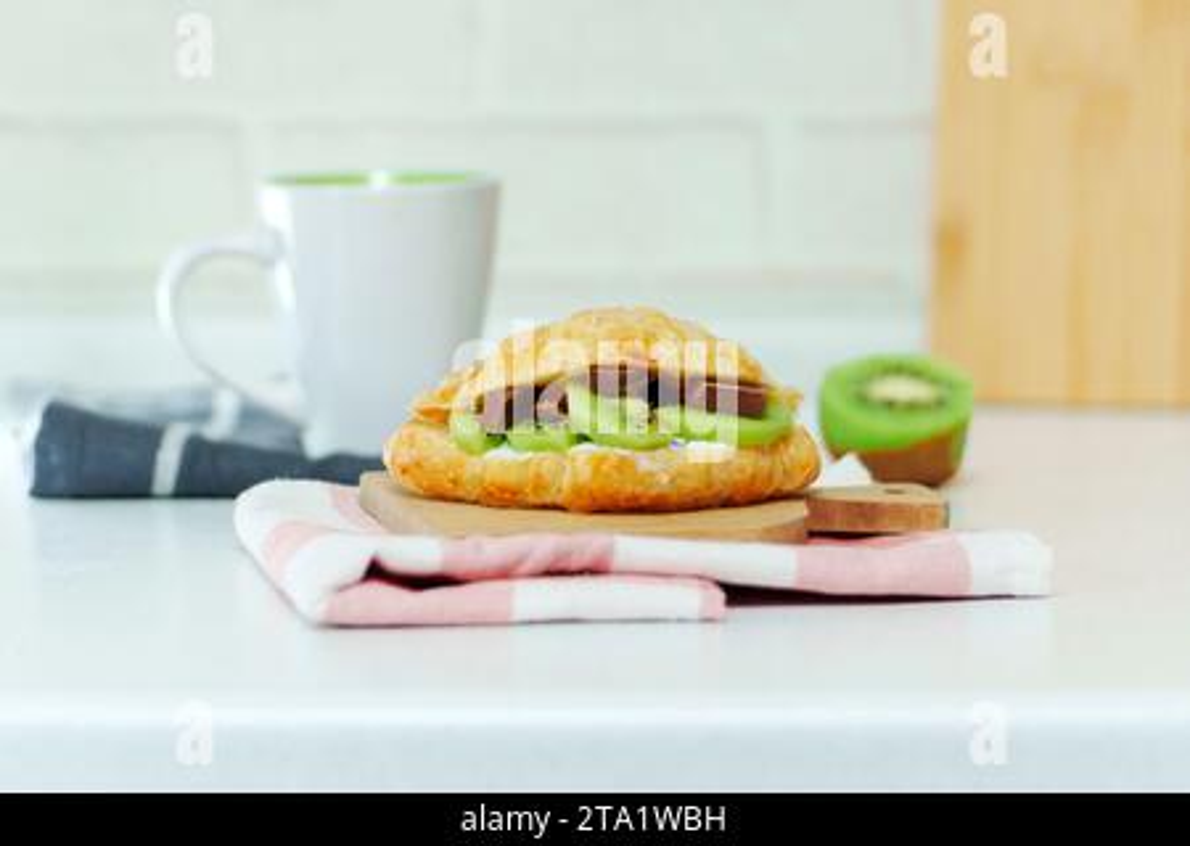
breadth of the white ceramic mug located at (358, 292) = 0.3 feet
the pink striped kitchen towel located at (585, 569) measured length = 0.8 feet
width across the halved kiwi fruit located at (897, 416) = 0.2 feet
